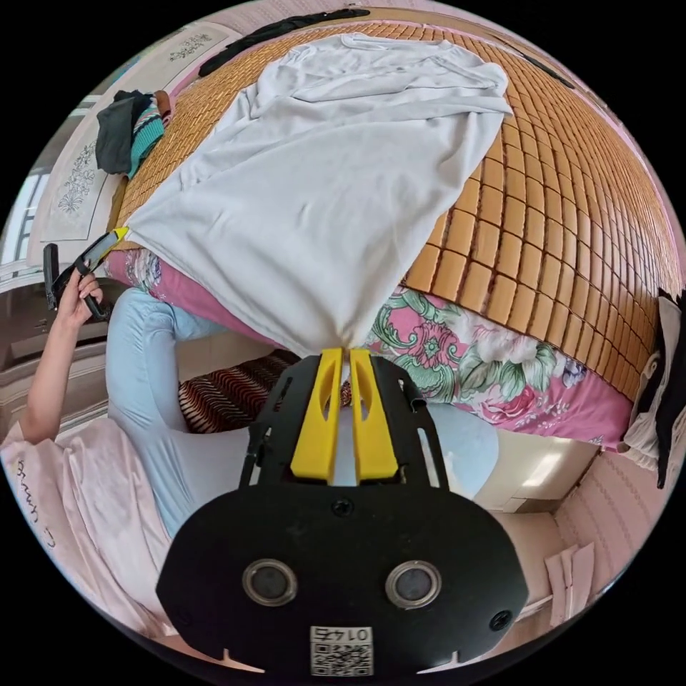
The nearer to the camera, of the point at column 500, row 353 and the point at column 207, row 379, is the point at column 500, row 353.
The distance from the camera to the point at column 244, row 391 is 560 mm.
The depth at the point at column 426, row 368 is 207 mm.
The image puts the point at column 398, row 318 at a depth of 204 mm.
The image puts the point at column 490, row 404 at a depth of 193 mm.
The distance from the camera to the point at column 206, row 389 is 486 mm.
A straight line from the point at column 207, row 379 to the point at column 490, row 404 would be 673 mm long.
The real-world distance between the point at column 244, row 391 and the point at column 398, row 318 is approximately 534 mm.
